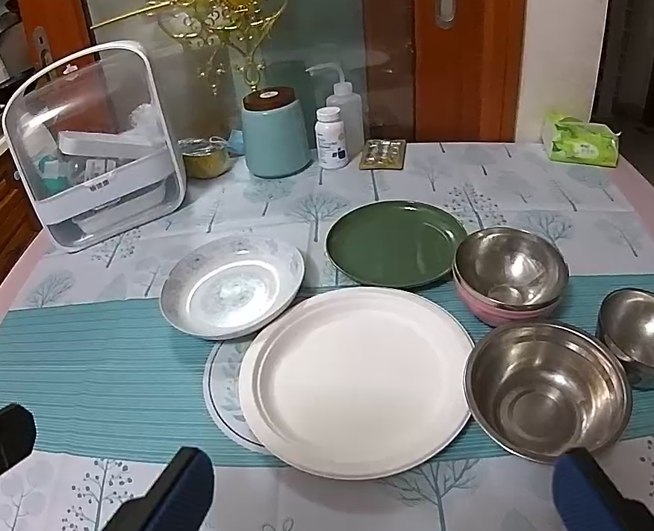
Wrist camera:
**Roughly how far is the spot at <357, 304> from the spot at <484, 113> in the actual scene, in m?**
0.51 meters

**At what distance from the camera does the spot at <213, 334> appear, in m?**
0.48 meters

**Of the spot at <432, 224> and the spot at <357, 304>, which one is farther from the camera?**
The spot at <432, 224>

